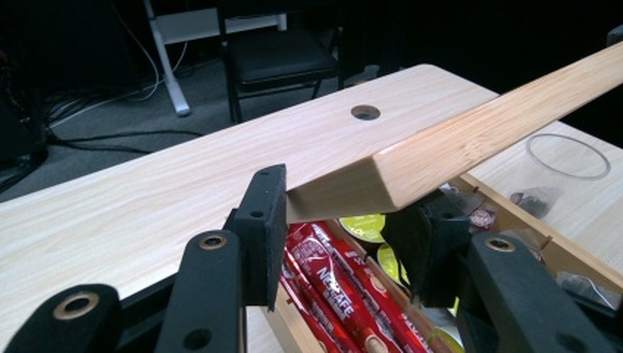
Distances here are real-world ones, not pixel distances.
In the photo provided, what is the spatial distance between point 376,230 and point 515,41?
1.17 metres

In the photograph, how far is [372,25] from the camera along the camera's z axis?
1794 mm

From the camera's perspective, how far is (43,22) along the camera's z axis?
4.599ft

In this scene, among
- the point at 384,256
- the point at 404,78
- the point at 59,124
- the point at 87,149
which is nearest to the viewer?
the point at 384,256

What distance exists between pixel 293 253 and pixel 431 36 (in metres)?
1.54

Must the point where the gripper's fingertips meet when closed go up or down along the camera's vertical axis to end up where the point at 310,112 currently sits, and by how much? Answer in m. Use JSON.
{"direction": "up", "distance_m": 0.116}

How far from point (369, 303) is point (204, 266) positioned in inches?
7.29

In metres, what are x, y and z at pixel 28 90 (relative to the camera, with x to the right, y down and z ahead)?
(-1.428, -0.434, 1.598)

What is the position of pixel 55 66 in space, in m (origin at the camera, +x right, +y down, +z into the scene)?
(-1.267, -0.541, 1.562)

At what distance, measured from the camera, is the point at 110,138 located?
1.53 meters

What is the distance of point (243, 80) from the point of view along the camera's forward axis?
3.686ft

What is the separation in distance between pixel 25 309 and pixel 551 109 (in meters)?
0.41

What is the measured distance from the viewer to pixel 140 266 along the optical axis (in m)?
0.32

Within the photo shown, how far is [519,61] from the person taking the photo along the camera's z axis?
109.7cm

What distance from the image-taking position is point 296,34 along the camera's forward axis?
139.3cm

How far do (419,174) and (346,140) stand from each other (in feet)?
1.39

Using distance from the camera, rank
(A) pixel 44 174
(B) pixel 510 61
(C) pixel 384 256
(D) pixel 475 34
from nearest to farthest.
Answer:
(C) pixel 384 256, (B) pixel 510 61, (D) pixel 475 34, (A) pixel 44 174

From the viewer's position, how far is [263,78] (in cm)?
113.3

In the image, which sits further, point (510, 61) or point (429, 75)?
point (510, 61)

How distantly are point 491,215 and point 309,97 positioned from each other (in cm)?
157.5

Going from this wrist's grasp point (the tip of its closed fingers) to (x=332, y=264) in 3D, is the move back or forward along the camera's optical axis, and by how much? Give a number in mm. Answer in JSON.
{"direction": "forward", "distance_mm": 121}

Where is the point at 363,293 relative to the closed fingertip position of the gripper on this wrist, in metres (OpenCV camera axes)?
(0.027, 0.076, 0.113)

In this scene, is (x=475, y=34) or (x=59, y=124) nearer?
(x=475, y=34)

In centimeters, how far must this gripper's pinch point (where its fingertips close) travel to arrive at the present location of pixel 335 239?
15.1

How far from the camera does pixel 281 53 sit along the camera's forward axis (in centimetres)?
124.0

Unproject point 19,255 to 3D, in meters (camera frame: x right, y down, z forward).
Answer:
(-0.306, 0.082, 0.332)

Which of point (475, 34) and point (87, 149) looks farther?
point (87, 149)
